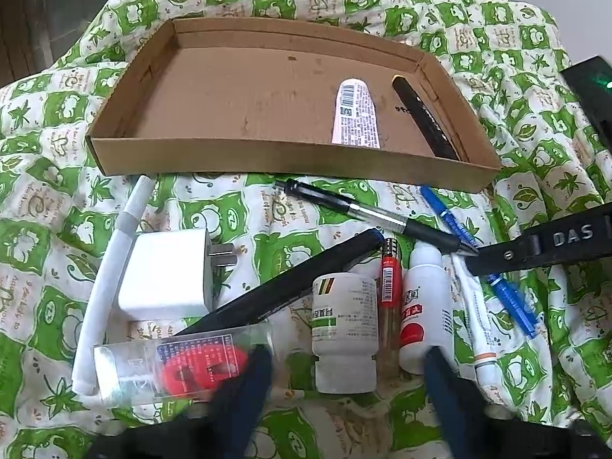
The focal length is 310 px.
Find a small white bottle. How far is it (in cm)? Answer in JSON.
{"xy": [428, 325], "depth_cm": 15.2}
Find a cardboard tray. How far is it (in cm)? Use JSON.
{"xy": [239, 95], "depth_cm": 21.5}
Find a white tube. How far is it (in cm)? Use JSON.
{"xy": [117, 253], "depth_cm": 12.6}
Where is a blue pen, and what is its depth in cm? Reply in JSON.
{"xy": [505, 291], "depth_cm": 19.3}
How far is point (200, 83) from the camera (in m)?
0.213
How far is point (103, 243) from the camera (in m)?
0.149
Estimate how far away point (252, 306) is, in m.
0.152
